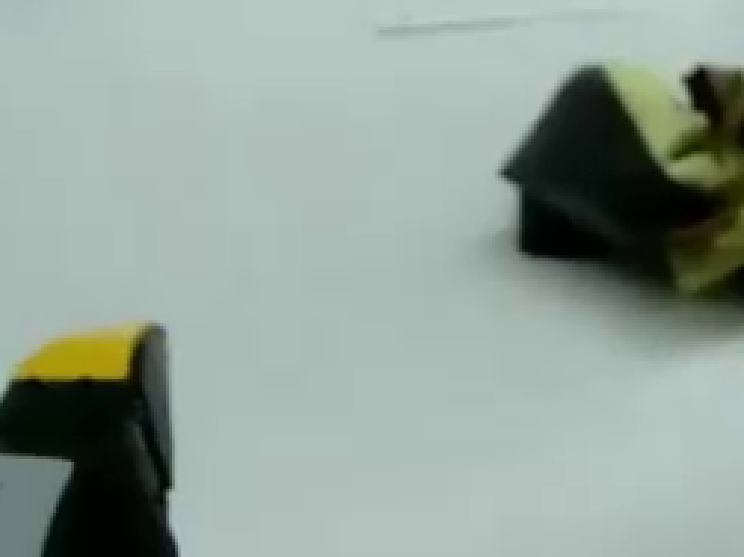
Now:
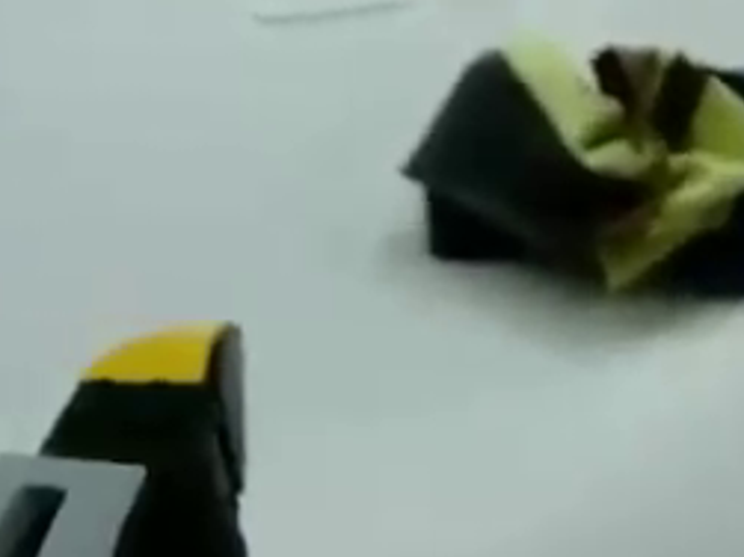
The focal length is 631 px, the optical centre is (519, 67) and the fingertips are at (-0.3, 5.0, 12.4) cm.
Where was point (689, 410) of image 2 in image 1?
out of view
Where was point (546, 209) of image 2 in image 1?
[632, 214]
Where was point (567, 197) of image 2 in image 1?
[651, 204]
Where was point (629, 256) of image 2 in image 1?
[705, 264]
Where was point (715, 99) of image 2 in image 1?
out of view
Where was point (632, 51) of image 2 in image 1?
[721, 71]
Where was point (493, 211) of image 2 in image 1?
[583, 213]
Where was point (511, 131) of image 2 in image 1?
[603, 140]
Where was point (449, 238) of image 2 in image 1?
[538, 237]
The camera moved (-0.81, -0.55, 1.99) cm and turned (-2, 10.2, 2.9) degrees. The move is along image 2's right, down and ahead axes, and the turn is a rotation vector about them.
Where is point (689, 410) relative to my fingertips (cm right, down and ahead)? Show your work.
Same point in image 1: out of view, so can't triangulate
Depth by eye ≈ 20.9 cm
Right of the camera ≈ 6.5 cm
Down from the camera ≈ 13.1 cm
From the fingertips = (right, down, depth) - fingertips = (6.5, 13.1, 20.9) - (-0.3, 5.0, 12.4) = (6.8, 8.1, 8.5) cm
Would closing now pinch that exact spot? no
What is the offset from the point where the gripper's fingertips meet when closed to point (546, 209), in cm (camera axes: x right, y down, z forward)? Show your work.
Same point in image 1: (632, 214)
Lens distortion: small
With the camera's turn undone = (632, 214) rotated by (2, -10.2, -2.9) degrees = (525, 186)
Shift in y = 186 - 209 = -23 px
Pixels from centre = 186 - 67 = 119 px
Depth = (focal length · move down - pixels from centre · move ahead) / shift = (631 · (-0.55) - 119 · 1.99) / (-23) = (-347.05 - 236.81) / (-23) = -583.86 / (-23) = 25.4 cm
Right of the camera = (x - centre x) · depth / focal length = (546 - 519) · 25.4 / 631 = 1.1 cm
Down from the camera = (y - centre y) · depth / focal length = (209 - 67) · 25.4 / 631 = 5.7 cm
From the fingertips = (right, down, depth) - fingertips = (1.1, 5.7, 25.4) - (-0.3, 5.0, 12.4) = (1.4, 0.7, 13.0) cm
Would closing now pinch that exact spot? no
